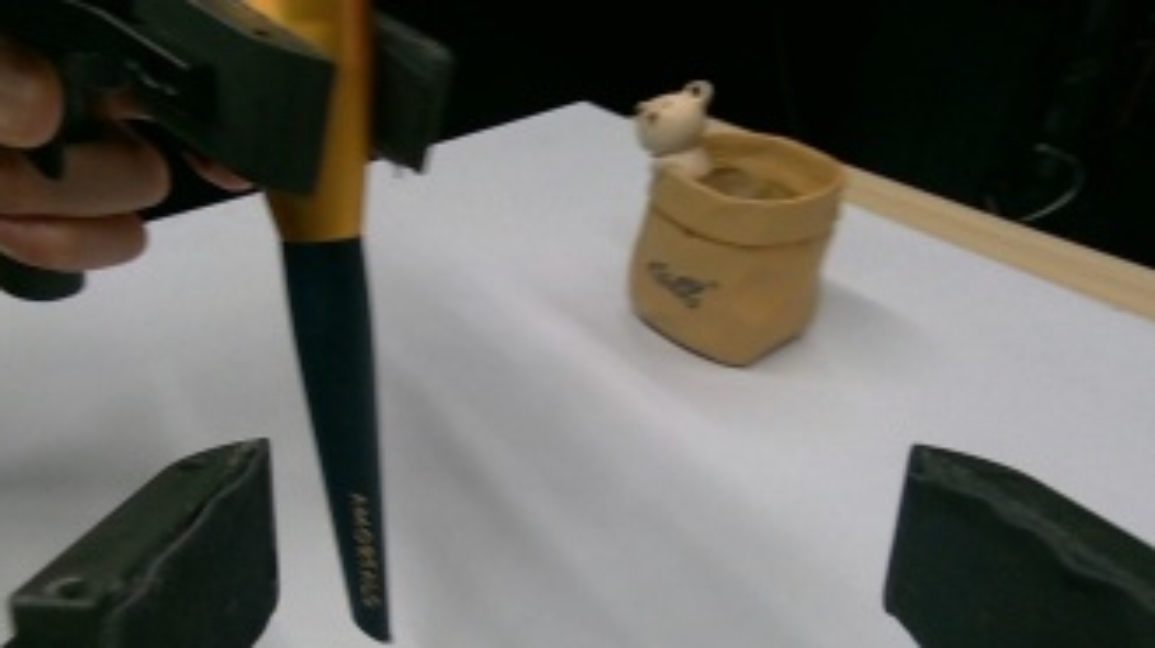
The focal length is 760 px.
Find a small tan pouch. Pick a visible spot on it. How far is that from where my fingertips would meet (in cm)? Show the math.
Where the fingertips would meet: pixel (566, 464), depth ≈ 11.2 cm
Small tan pouch: pixel (736, 222), depth ≈ 29.0 cm
Ahead = object depth − fingertip depth = 29.0 − 11.2 = 17.8 cm
Right of the fingertips ≈ 7.9 cm
Down from the fingertips ≈ -8.2 cm
Total distance = √(ahead² + right² + down²) = √(17.8² + 7.9² + (-8.2)²) = 21.1 cm
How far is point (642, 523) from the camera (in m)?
0.267
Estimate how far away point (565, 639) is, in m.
0.232
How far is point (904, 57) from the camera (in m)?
1.342
